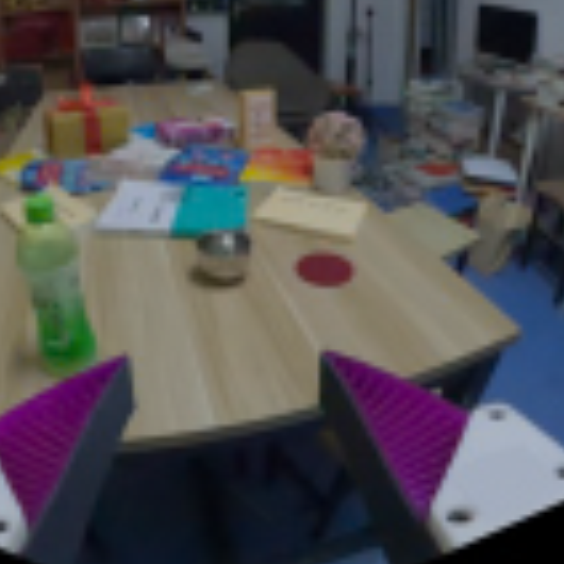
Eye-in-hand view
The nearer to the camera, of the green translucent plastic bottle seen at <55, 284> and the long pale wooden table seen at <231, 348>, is the green translucent plastic bottle.
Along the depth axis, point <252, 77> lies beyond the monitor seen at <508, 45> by 44.3 centimetres.
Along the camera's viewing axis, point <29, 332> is 52.5 centimetres out.
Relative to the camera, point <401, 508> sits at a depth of 8.7 centimetres.
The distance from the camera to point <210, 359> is 53.1 centimetres.
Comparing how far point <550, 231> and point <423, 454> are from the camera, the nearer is point <423, 454>.
